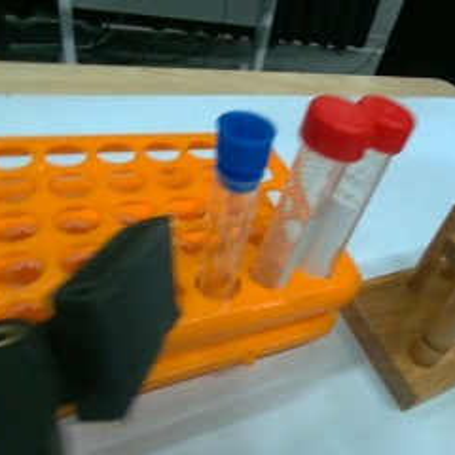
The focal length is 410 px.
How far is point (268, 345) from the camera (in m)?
0.179
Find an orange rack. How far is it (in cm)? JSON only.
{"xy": [6, 205], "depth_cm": 16.1}
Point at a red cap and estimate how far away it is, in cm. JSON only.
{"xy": [338, 124], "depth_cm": 11.3}
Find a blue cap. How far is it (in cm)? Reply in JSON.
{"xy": [245, 127], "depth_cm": 11.4}
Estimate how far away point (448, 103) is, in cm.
53.0
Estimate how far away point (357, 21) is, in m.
2.411
